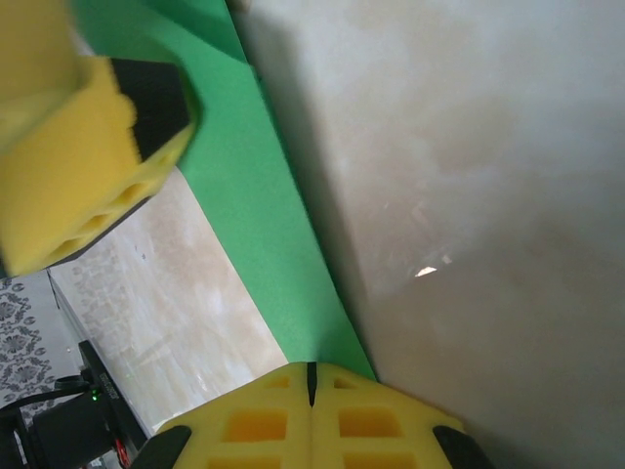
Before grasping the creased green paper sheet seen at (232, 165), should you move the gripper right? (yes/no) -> No
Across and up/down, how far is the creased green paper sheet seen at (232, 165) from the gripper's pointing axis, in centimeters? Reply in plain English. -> The sideways and vertical offset from the gripper's axis to the creased green paper sheet seen at (232, 165) is 1.9 cm to the left and 4.8 cm up.
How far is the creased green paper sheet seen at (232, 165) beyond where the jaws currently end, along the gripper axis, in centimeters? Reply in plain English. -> The along-axis distance from the fingertips to the creased green paper sheet seen at (232, 165) works out to 2.1 cm.
